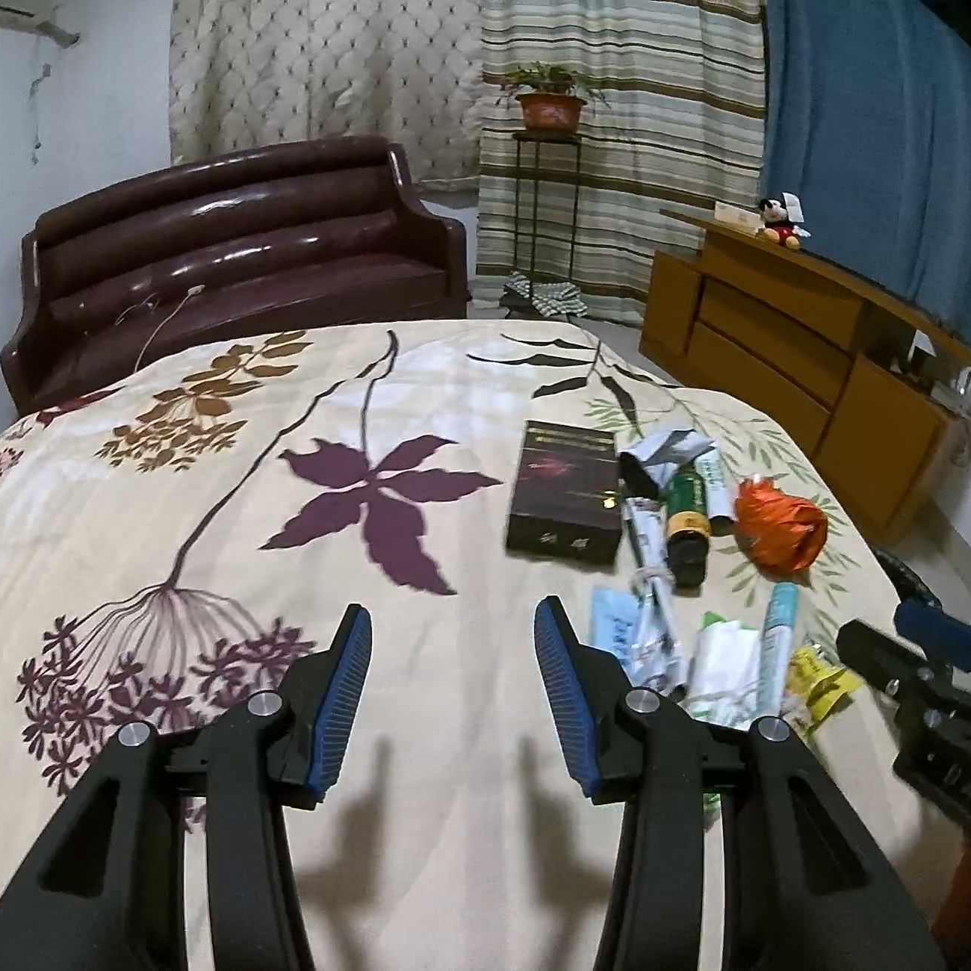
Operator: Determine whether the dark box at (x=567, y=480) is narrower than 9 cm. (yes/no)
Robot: Yes.
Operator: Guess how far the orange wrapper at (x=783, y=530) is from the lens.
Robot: About 18.9 cm.
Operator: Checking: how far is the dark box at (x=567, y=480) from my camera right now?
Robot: About 22.4 cm.
